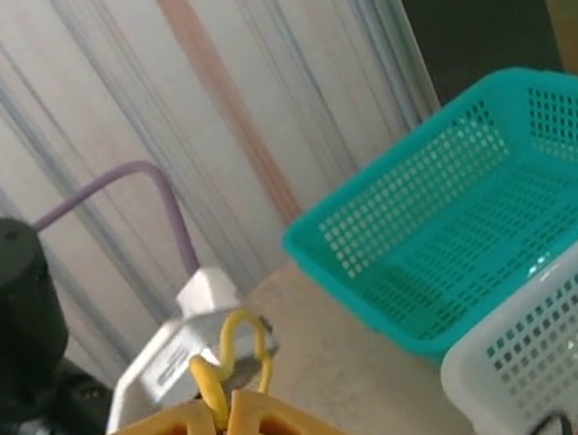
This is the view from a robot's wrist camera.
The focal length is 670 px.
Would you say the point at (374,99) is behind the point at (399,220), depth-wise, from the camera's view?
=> yes
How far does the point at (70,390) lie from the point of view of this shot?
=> roughly 314 mm
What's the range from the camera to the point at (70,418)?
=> roughly 299 mm
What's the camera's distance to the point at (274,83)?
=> roughly 871 mm
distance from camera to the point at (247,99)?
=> roughly 858 mm
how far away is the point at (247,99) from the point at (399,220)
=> roughly 248 mm
